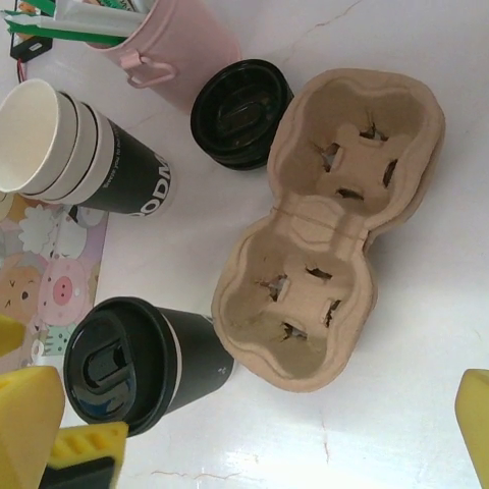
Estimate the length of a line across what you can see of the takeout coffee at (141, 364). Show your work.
Actual span ≈ 8.6 cm
Edge pixels: (104, 300), (169, 412)
Apparent span = √((169 - 104)² + (412 - 300)²) = 129 px
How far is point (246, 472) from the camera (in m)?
0.321
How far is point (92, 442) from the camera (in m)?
0.154
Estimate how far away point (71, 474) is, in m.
0.132
